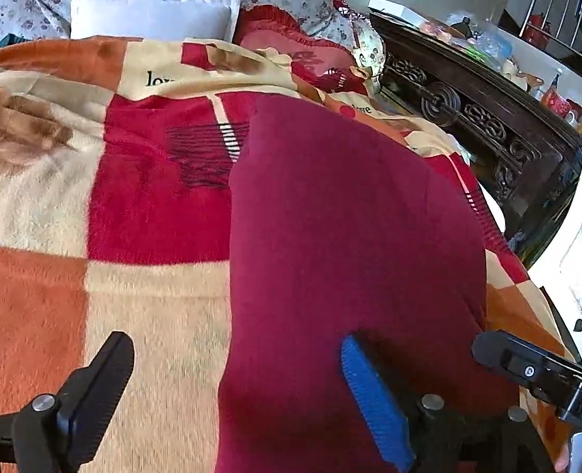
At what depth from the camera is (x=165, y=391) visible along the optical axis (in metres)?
0.14

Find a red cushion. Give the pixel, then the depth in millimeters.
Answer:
[293,37], 770 millimeters

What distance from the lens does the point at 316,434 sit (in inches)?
4.30

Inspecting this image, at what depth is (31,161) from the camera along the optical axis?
179 mm

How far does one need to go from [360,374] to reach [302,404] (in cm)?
3.0

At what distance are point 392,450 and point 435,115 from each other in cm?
119.7

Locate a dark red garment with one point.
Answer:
(345,272)

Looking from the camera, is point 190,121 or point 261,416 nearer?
point 261,416

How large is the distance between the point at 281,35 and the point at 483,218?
2.203 feet

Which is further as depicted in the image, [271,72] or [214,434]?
[271,72]

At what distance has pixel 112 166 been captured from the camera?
0.708 ft

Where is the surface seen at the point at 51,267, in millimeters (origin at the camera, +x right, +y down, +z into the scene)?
(-140, 17, 150)

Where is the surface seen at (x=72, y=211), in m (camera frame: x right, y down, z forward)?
(-0.137, -0.017, 0.169)

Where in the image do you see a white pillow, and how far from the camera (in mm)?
[151, 13], 542 mm

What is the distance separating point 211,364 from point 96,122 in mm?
264

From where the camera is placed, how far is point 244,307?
14.4 cm

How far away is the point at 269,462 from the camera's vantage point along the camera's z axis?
0.337 feet

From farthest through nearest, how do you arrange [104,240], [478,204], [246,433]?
[478,204] > [104,240] > [246,433]

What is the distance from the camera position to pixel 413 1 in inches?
46.85

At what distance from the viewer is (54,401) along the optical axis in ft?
0.19
